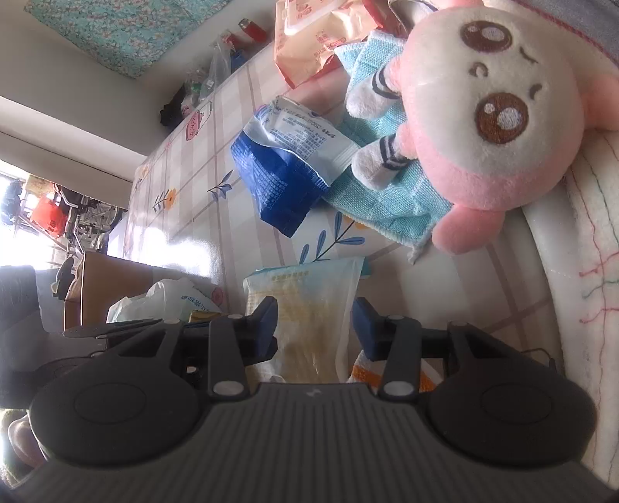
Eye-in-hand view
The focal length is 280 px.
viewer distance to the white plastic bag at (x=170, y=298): 24.8 centimetres
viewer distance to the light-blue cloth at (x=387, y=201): 18.3 centimetres
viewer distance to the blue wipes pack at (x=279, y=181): 20.2 centimetres
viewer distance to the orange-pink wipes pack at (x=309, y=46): 23.5 centimetres
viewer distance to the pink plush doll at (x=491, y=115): 7.9 centimetres
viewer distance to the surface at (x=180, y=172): 42.4 centimetres
